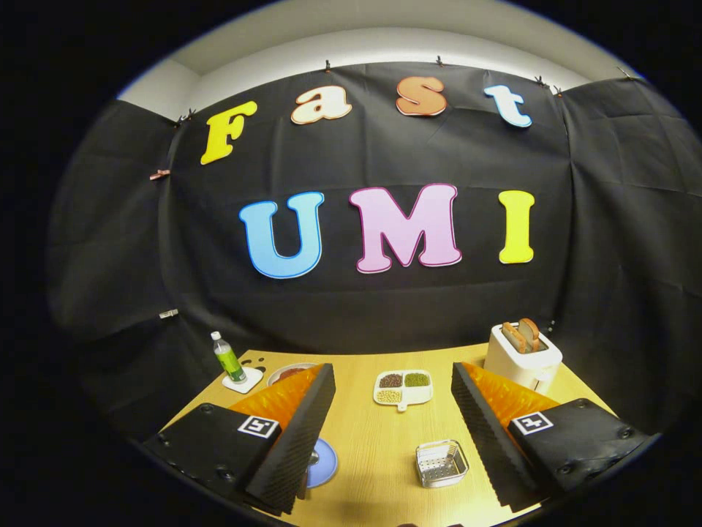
From where this photo was taken, how far away is the white divided dish at (401, 387)?
[1] 14 centimetres
[2] 35 centimetres
[3] 22 centimetres
[4] 56 centimetres
Answer: 4
Which is further into the scene, the white toaster at (518, 360) or the green bottle at (228, 359)?
[1] the green bottle
[2] the white toaster
Answer: 1
Compute the depth of the point at (505, 430) in camera coordinates.
[1] 26 centimetres
[2] 5 centimetres
[3] 12 centimetres
Answer: 2
Tell me how far into the scene the point at (406, 140) sits, measured from the camera.
[1] 45 centimetres
[2] 71 centimetres
Answer: 2
